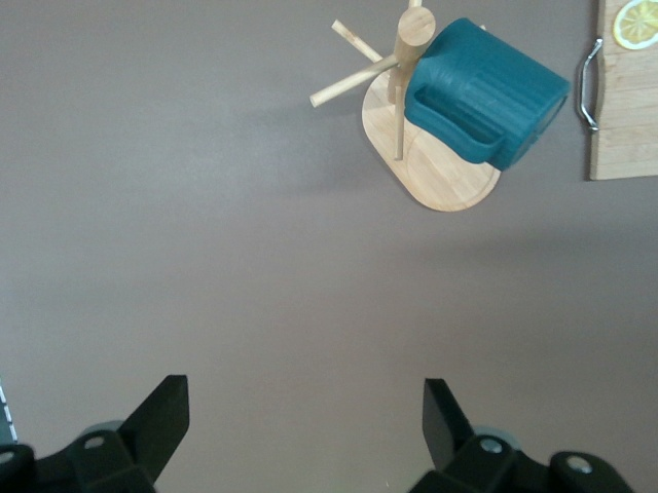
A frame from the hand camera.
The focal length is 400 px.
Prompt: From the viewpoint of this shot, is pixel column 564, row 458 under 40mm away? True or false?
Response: False

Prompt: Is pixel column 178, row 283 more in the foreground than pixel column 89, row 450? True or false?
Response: False

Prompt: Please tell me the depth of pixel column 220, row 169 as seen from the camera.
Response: 590mm

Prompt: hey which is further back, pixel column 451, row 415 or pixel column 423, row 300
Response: Pixel column 423, row 300

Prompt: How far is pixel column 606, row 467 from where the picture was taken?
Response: 97mm

